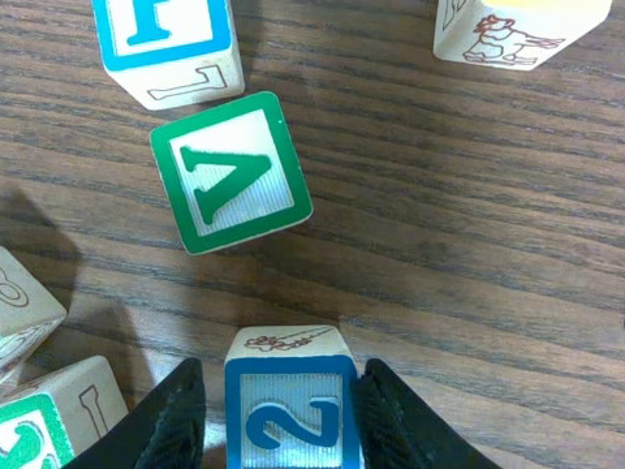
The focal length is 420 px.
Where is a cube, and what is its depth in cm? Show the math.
Pixel: (224, 150)
Opposite edges: (210, 110), (252, 237)
Span in the image = sqrt((252 - 210)**2 + (237 - 110)**2) = 134 px
Real span ~ 3.0 cm
Distance from the camera = focal length * real span / span in the image = 420 * 3.0 / 134 = 9.4 cm
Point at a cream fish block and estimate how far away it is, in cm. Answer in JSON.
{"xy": [492, 33], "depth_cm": 10.3}
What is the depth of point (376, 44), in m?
0.123
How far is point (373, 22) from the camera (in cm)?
12.3
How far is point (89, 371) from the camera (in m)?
0.112
